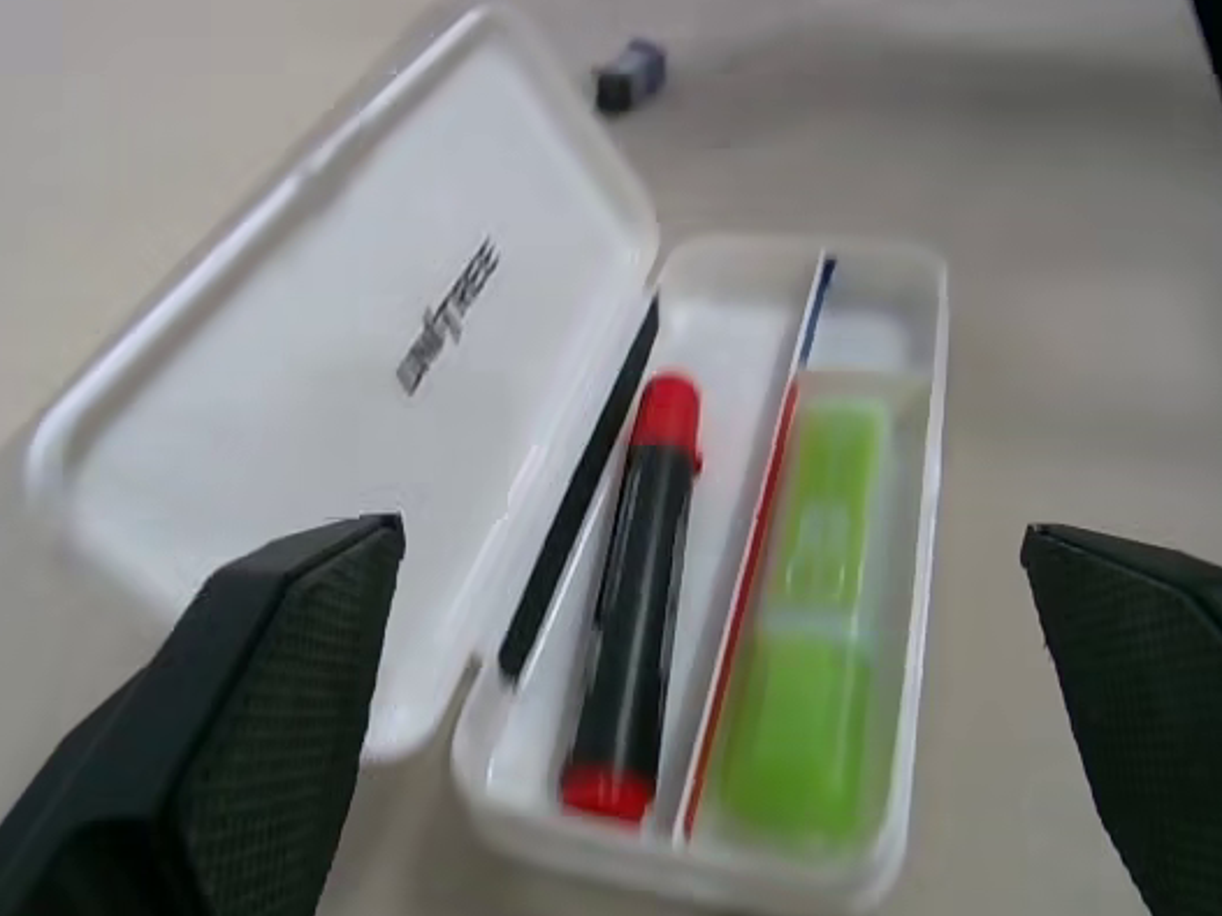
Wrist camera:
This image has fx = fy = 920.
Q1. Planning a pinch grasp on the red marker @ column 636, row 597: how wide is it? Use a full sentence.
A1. The width across the red marker @ column 636, row 597 works out to 1.8 cm.

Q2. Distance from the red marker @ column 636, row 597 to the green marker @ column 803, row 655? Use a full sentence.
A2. From the green marker @ column 803, row 655 to the red marker @ column 636, row 597 it is 3.8 cm.

